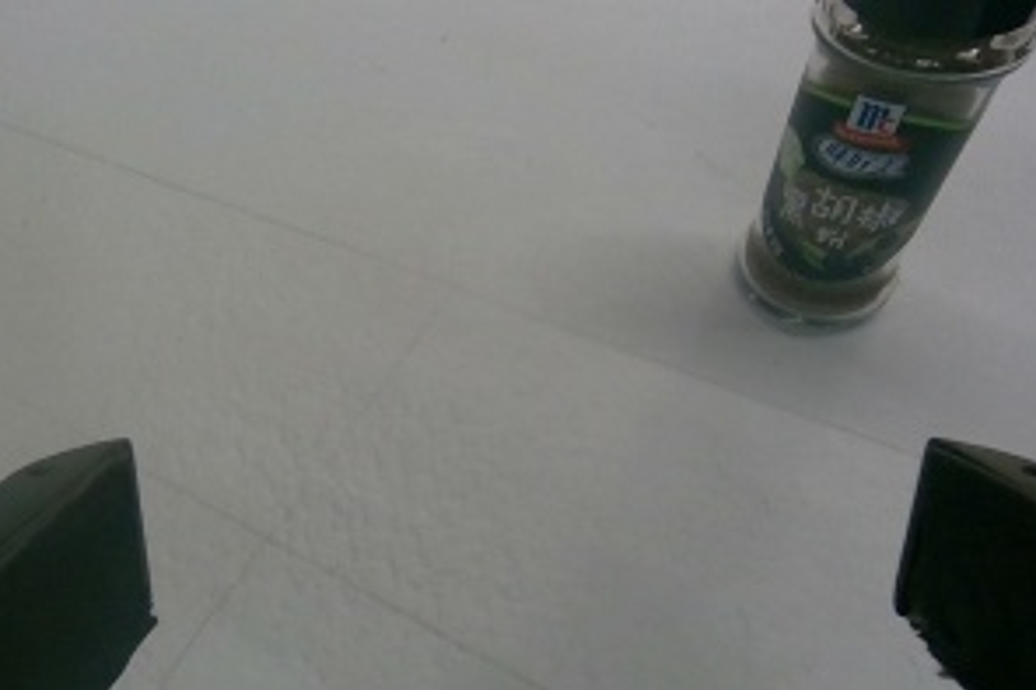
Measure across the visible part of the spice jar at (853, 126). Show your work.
True span ~ 3.7 cm
Edge pixels: (798, 94), (943, 180)
Span in pixels = sqrt((943 - 798)**2 + (180 - 94)**2) = 169 px
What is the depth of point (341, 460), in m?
0.200
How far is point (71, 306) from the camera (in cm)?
23.9
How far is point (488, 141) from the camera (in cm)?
26.7
